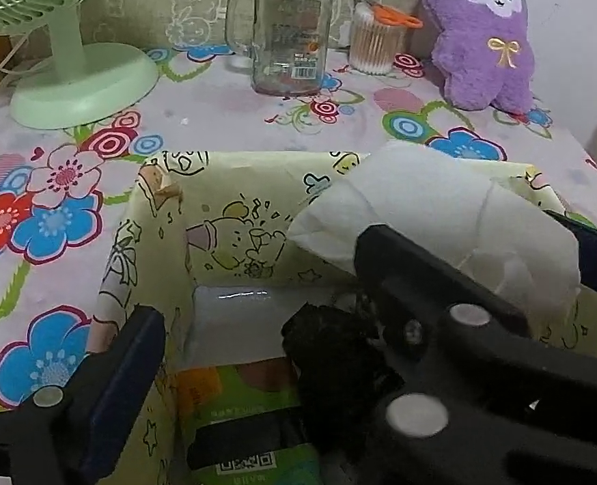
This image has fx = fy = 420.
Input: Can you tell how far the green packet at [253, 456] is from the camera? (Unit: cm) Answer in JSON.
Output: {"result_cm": 15.2}
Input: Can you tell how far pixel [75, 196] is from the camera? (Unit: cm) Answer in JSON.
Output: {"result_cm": 28.8}
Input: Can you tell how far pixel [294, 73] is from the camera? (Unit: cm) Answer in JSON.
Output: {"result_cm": 38.3}
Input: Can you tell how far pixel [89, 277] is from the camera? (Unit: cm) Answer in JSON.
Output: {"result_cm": 24.2}
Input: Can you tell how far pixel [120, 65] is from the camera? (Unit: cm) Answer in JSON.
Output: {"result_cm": 39.4}
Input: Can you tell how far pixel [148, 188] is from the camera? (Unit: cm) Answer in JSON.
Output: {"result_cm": 16.1}
